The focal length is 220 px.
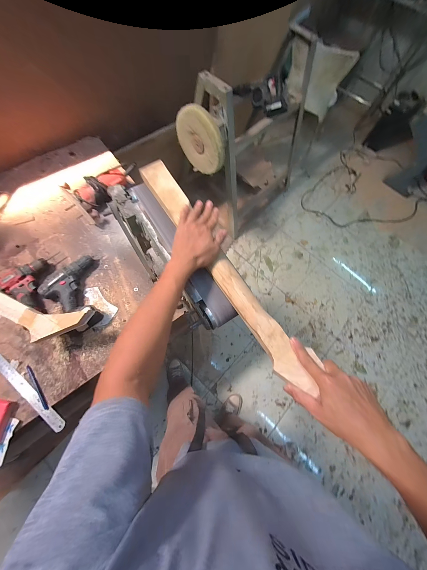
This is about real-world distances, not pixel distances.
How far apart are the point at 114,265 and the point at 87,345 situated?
266 mm

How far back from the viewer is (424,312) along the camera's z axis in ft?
5.001

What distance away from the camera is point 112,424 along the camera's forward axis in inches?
9.22

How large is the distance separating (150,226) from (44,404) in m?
0.558

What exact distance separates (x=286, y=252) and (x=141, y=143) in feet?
3.772

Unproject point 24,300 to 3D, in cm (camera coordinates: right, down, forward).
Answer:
(-56.1, 4.7, 65.3)

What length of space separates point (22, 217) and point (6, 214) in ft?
0.206

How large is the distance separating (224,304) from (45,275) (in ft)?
2.072

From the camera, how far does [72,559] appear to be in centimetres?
13.3

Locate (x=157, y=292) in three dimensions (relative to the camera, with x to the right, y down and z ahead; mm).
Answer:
(-97, 12, 376)

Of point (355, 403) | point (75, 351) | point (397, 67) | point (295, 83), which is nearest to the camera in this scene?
point (355, 403)

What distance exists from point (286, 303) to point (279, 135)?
5.241ft

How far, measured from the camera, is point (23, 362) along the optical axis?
62.8 centimetres

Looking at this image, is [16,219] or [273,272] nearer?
[16,219]

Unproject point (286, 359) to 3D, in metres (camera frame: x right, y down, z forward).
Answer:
(0.132, 0.134, 0.396)

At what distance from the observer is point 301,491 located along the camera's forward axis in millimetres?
320

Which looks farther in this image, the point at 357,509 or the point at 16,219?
the point at 357,509

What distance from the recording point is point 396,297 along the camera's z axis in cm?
155.9

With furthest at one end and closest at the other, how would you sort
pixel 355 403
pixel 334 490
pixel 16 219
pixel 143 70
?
1. pixel 334 490
2. pixel 143 70
3. pixel 16 219
4. pixel 355 403

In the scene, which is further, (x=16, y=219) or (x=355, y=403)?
(x=16, y=219)

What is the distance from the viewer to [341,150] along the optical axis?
204.6 centimetres

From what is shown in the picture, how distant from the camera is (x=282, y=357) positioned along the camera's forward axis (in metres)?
0.399

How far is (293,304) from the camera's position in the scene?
150.4cm
